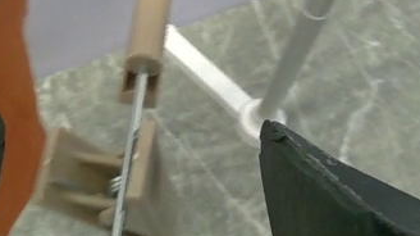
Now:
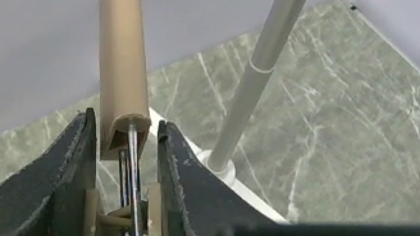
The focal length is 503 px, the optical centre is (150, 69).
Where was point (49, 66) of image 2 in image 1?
[100, 8]
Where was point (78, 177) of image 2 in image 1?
on the gripper
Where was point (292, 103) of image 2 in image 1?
[351, 54]
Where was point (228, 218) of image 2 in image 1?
on the gripper
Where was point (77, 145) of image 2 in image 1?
on the gripper
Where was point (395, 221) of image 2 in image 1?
out of view
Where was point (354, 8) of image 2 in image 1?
out of view
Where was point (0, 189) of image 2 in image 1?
on the gripper
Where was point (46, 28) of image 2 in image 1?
out of view
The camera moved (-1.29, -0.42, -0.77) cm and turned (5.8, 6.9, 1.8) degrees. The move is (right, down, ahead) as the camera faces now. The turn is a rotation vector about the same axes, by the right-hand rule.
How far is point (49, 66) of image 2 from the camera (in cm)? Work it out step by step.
Same point in image 1: (100, 8)
Lens distortion: small
With the camera's turn undone = (100, 8) rotated by (-5.8, -6.9, -1.8) degrees = (37, 61)
Parallax in x = 37 − 49 = -12 px
Pixels from centre = 37 − 150 = -113 px
Depth = (focal length × move right − pixels from centre × move ahead) ÷ parallax = (503 × (-1.29) − (-113) × (-0.77)) ÷ (-12) = (-648.87 − 87.01) ÷ (-12) = -735.88 ÷ (-12) = 61.3 cm
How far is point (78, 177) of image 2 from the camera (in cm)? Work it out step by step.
Same point in image 1: it moves with the camera, so can't triangulate
Depth ≈ 11.3 cm
